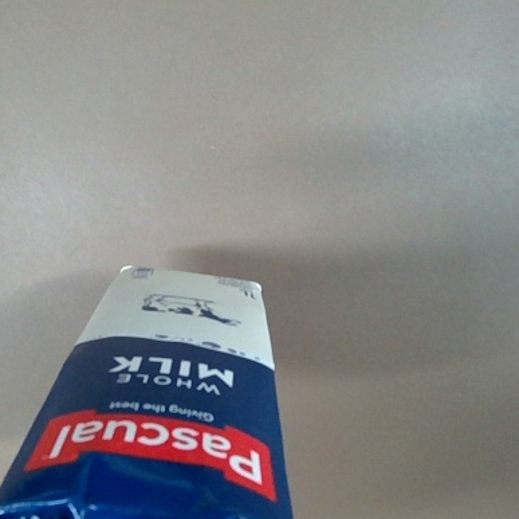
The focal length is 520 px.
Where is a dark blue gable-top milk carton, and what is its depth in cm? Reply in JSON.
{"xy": [142, 492], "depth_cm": 9.7}
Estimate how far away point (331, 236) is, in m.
0.339
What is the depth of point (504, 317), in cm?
34.9
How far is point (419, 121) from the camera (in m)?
0.320
